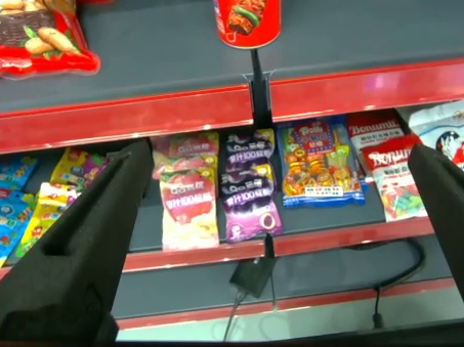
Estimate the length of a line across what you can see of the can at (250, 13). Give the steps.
Physical size ≈ 6.1 cm
Edges: (215, 13), (280, 13)
Size in pixels = 280 − 215 = 65 px
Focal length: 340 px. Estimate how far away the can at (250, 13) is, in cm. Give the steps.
Distance = focal length × physical size / size in pixels = 340 × 6.1 / 65 = 31.9 cm
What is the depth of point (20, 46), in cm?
32.2
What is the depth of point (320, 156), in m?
0.710
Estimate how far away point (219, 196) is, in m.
0.703
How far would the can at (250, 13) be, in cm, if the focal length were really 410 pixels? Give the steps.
Distance = focal length × physical size / size in pixels = 410 × 6.1 / 65 = 38.5 cm
